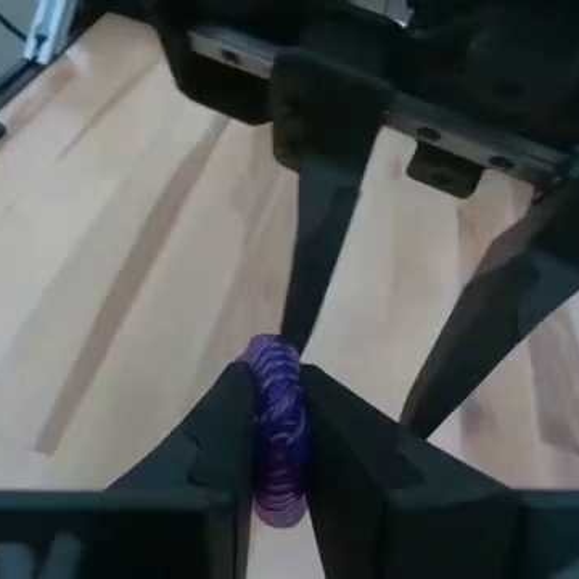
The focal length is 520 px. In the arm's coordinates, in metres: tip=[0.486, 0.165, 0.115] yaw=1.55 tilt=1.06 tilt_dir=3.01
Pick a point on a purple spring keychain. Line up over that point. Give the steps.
Purple spring keychain: at (277, 433)
Going straight down, the gripper lands at: (275, 381)
Gap right in the picture ≈ -0.005 m
Gap up in the picture ≈ -0.017 m
Picture right, in the arm's axes = (cos(yaw), sin(yaw)) = (cos(1.55), sin(1.55)) = (0.021, 1.000)
Picture up, in the arm's axes = (-sin(yaw), cos(yaw)) = (-1.000, 0.021)
Move = gap right × picture right + gap up × picture up = -0.005 × (0.021, 1.000) + (-0.017) × (-1.000, 0.021) = (0.017, -0.005) m
Target = tip + move = (0.486, 0.165) + (0.017, -0.005) = (0.503, 0.160) m
Distance to move = √(0.017² + (-0.005)²) = 0.018 m
Lined up before moving (within 0.02 m)? 0.018 < 0.02, so yes
